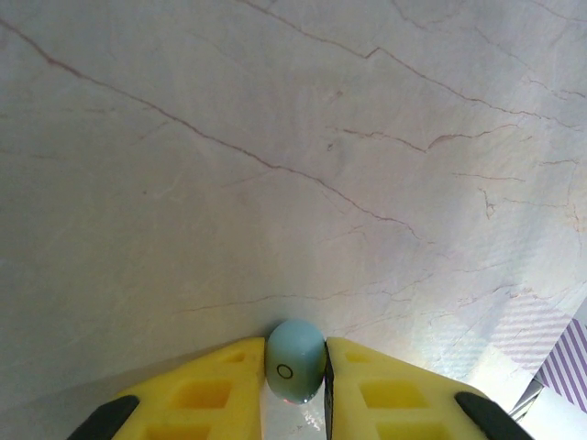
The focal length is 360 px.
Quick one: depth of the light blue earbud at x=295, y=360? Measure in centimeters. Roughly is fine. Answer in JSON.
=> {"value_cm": 8}
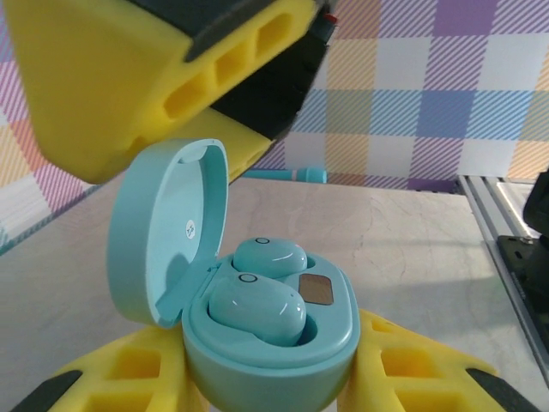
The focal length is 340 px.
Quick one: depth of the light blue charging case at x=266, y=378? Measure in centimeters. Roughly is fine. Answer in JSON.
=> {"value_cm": 6}
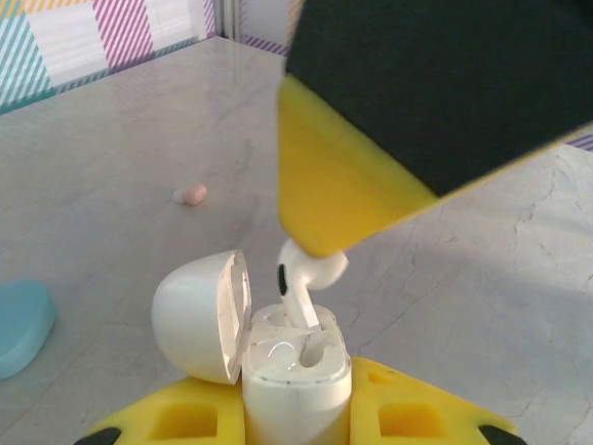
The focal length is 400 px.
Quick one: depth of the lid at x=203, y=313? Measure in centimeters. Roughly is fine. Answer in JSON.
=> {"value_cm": 7}
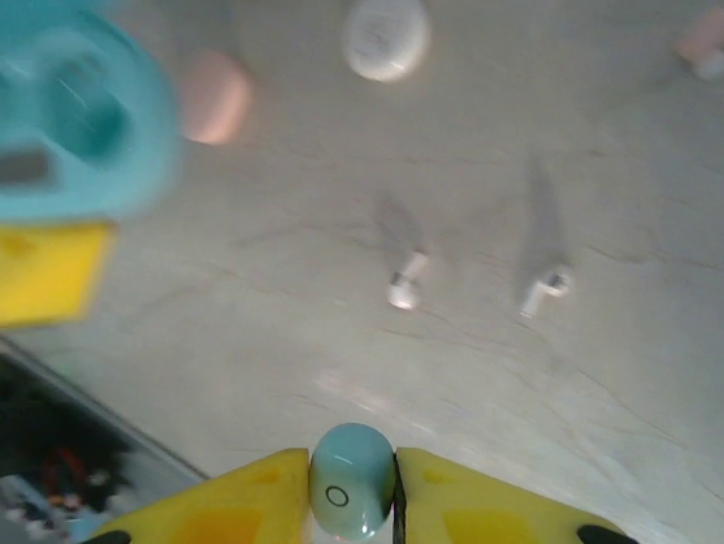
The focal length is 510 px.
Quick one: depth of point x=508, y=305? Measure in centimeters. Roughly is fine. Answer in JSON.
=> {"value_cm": 27}
